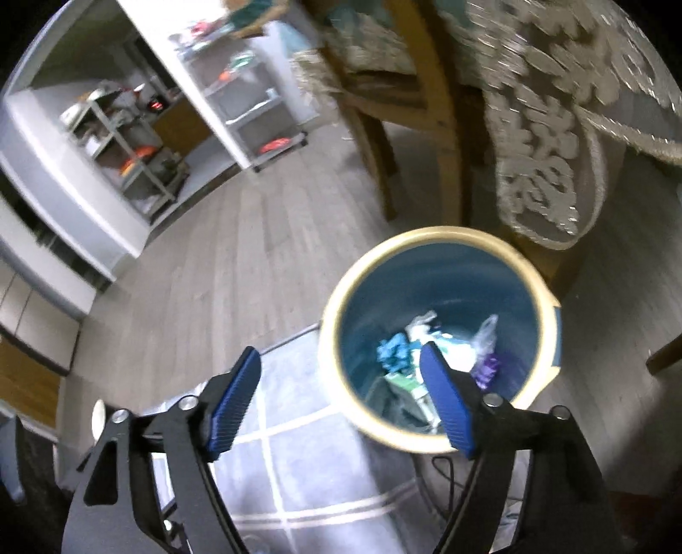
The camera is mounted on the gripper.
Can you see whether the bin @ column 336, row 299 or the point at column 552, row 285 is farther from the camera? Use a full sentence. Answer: Of the bin @ column 336, row 299 and the point at column 552, row 285, the one with the larger depth is the bin @ column 336, row 299.
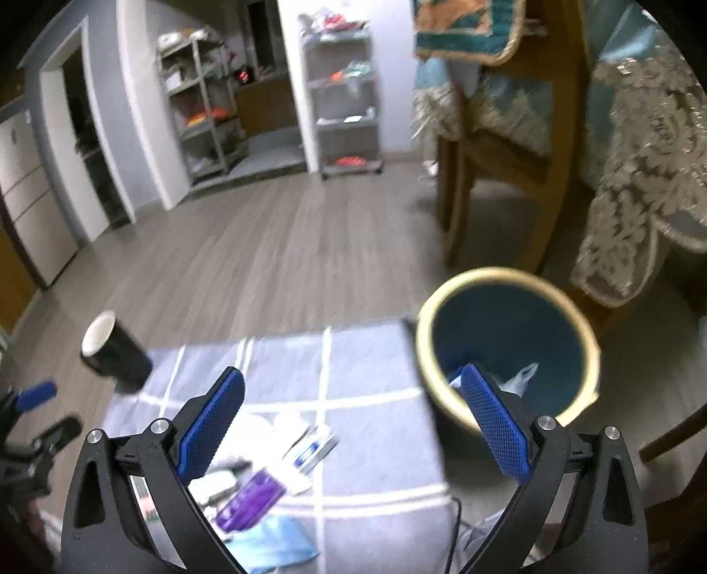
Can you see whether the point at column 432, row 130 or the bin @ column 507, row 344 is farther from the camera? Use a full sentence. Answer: Of the point at column 432, row 130 and the bin @ column 507, row 344, the one with the larger depth is the point at column 432, row 130.
